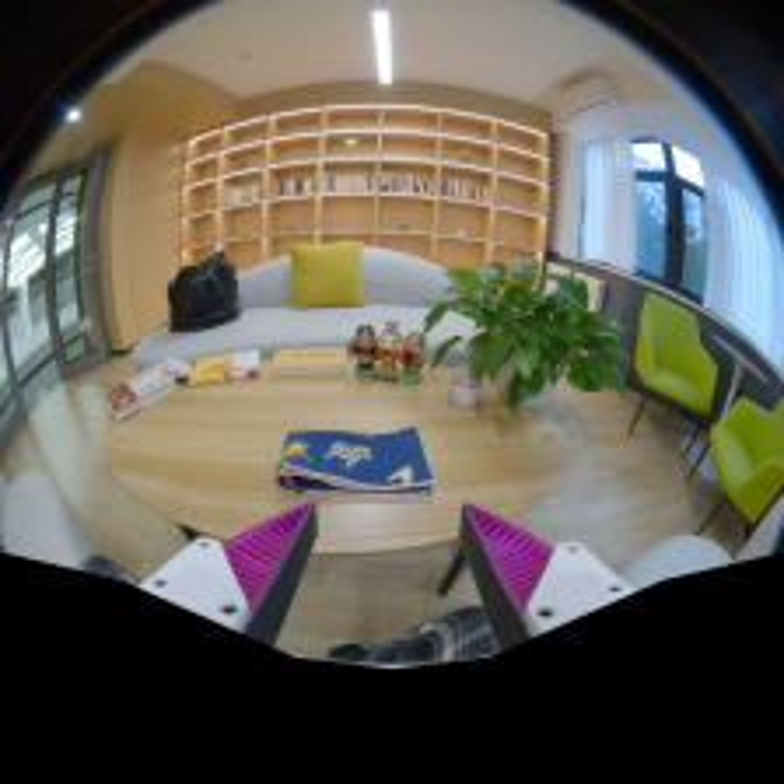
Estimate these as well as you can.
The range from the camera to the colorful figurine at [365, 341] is 76.4 cm.
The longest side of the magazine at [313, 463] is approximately 24.0 cm.
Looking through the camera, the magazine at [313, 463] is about 46.7 cm away.
